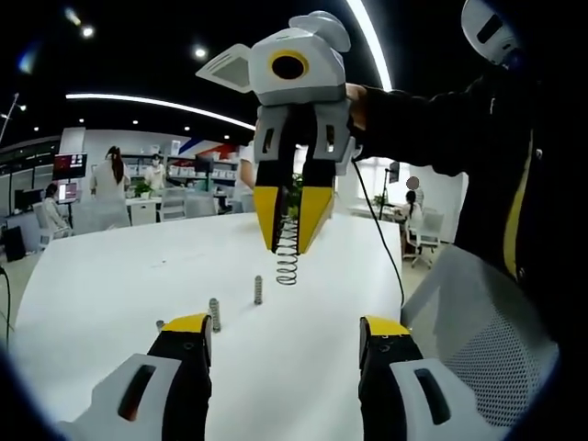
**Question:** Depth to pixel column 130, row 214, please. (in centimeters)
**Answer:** 210.7 cm

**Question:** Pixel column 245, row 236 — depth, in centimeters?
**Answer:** 84.6 cm

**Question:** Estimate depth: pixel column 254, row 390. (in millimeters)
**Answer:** 163 mm

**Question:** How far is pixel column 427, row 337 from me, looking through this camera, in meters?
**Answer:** 0.212 m

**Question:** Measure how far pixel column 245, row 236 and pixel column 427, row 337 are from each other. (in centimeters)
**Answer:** 76.7 cm

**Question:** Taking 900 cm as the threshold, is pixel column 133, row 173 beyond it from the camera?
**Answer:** no

